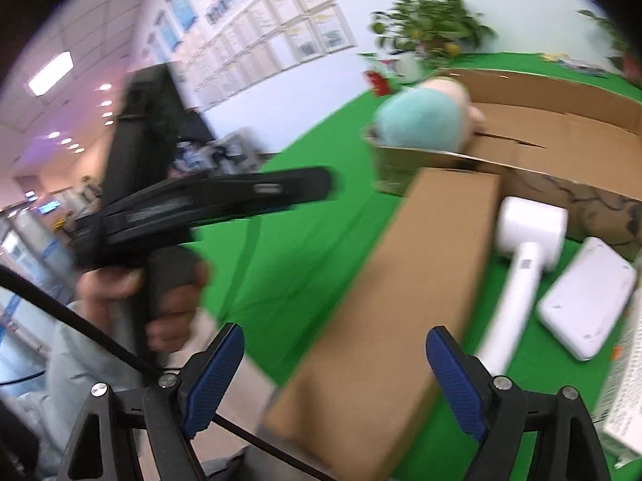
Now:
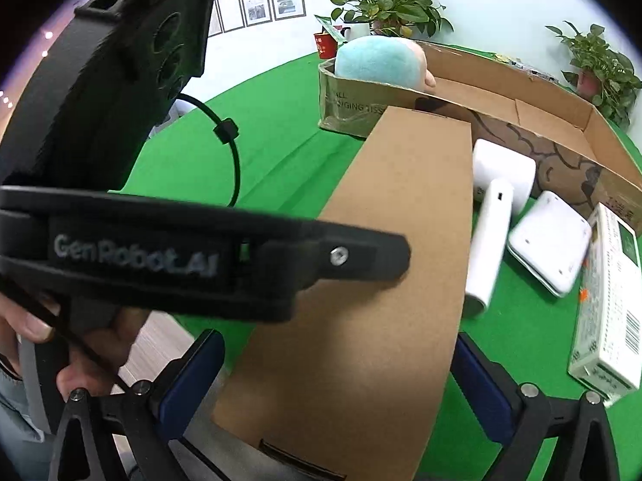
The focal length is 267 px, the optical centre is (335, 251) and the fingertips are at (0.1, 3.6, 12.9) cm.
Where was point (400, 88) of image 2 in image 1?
[436, 152]
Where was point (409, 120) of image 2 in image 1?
[438, 190]
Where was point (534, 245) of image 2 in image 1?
[564, 309]
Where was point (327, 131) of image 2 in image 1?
[381, 194]
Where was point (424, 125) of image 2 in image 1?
[451, 194]
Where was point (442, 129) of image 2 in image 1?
[465, 199]
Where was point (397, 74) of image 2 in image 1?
[434, 134]
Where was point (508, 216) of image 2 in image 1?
[537, 283]
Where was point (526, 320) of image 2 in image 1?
[548, 383]
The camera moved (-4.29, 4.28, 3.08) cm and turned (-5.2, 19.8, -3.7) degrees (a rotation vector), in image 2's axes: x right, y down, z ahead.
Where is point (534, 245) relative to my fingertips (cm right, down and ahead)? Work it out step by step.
In image 1: (564, 309)
Lens distortion: too large to triangulate
Depth ≈ 16.4 cm
Right of the camera ≈ 15.3 cm
Down from the camera ≈ -0.5 cm
Offset = (right, down, depth) − fingertips = (15.3, -0.5, 16.4) − (0.1, 3.6, 12.9) = (15.2, -4.1, 3.5) cm
Is that point where the fingertips would close? no
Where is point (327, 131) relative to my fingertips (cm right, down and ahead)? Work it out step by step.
In image 1: (381, 194)
Lens distortion: too large to triangulate
Depth ≈ 31.3 cm
Right of the camera ≈ -1.0 cm
Down from the camera ≈ -15.1 cm
Offset = (right, down, depth) − fingertips = (-1.0, -15.1, 31.3) − (0.1, 3.6, 12.9) = (-1.1, -18.7, 18.4) cm
Is that point where the fingertips would close? no
